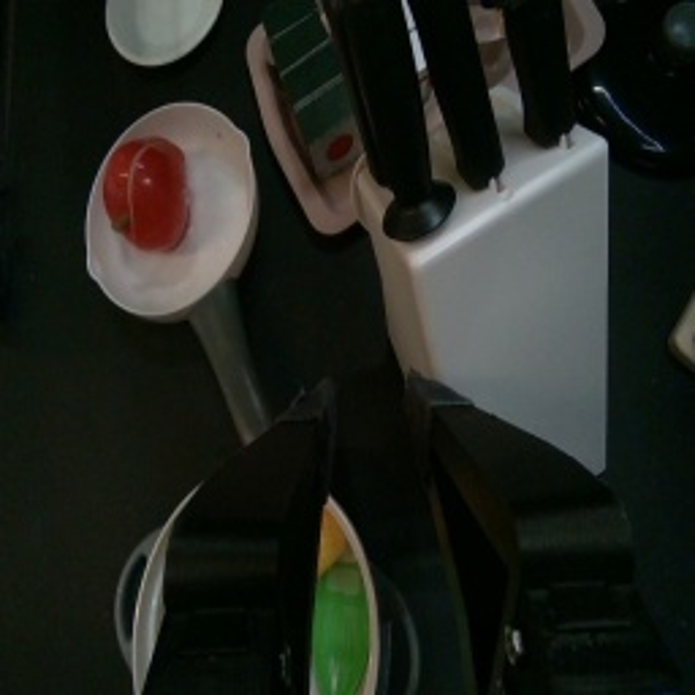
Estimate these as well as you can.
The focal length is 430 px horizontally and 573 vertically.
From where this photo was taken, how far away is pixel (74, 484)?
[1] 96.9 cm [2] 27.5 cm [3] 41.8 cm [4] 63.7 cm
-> 2
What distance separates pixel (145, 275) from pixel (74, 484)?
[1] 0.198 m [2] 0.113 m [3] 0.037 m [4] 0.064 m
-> 2
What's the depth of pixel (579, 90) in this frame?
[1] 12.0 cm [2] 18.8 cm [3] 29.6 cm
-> 3
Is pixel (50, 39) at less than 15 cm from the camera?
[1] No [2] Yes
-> 1
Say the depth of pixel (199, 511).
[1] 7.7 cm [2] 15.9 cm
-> 1
